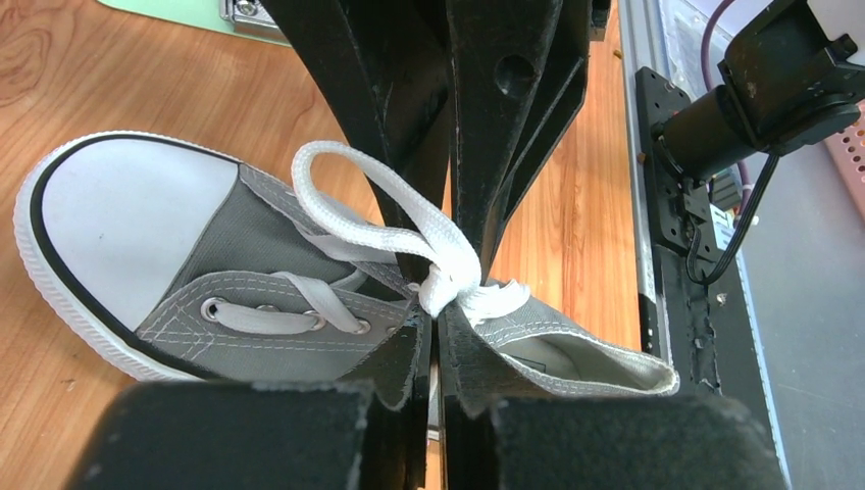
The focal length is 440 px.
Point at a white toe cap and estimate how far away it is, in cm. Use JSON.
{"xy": [136, 191], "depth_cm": 14.5}
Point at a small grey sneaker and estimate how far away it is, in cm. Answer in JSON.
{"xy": [217, 276], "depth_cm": 14.5}
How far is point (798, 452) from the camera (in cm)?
32.6
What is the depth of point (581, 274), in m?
0.29
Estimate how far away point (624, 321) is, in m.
0.30
